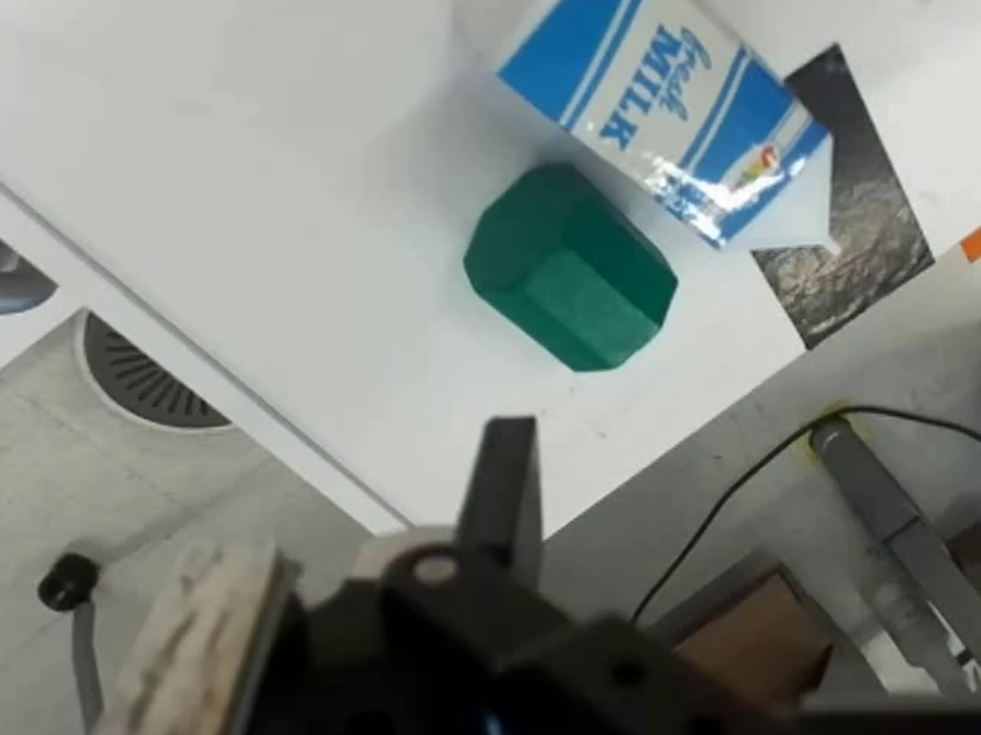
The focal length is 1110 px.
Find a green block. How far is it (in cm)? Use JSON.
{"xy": [569, 271], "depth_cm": 25.7}
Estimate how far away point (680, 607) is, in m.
1.63
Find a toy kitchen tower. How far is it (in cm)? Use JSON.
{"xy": [177, 91], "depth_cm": 24.8}
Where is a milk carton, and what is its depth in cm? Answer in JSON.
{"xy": [662, 85], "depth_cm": 23.1}
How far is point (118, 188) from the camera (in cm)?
25.6
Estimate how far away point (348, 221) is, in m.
0.28
